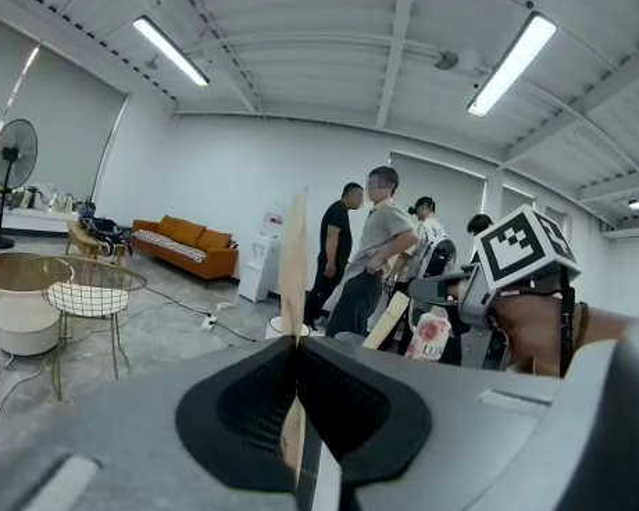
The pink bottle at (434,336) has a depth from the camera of thirty-four centimetres.
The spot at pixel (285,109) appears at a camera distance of two hundred seventy-six centimetres.
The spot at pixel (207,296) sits two hundred twenty-nine centimetres from the camera.
